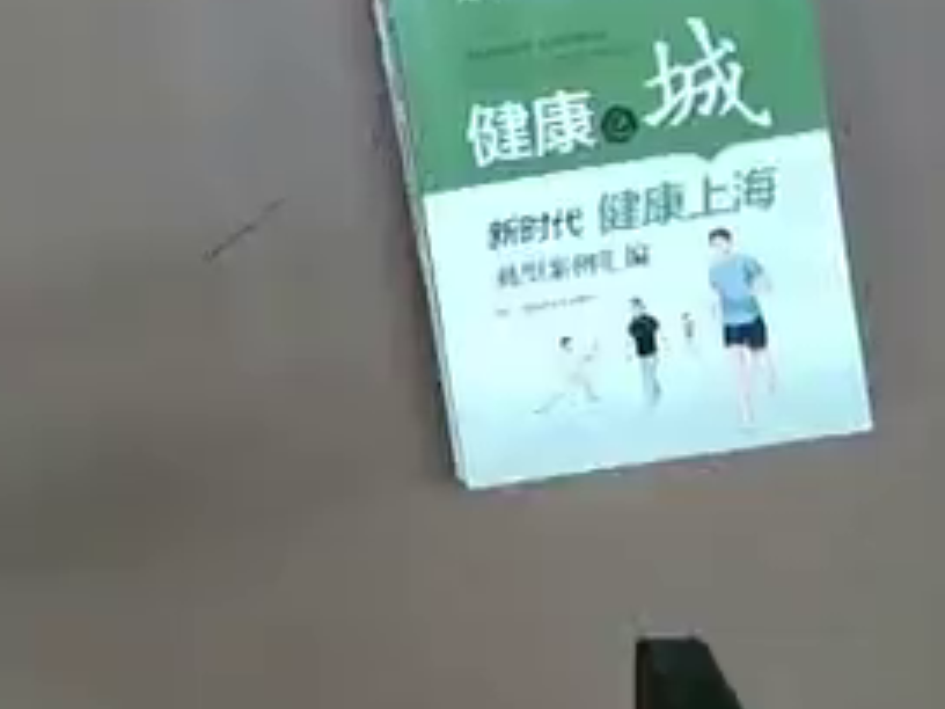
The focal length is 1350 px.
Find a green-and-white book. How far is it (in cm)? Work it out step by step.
Location: (616, 165)
Edge pixels: (409, 207), (831, 143)
Apparent size = √((831 − 409)² + (207 − 143)²) = 427 px
True size ≈ 17.8 cm
Depth = focal length × true size / apparent size = 1350 × 17.8 / 427 = 56.3 cm
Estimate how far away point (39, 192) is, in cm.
60.1
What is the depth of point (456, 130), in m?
0.56
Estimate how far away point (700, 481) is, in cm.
61.0
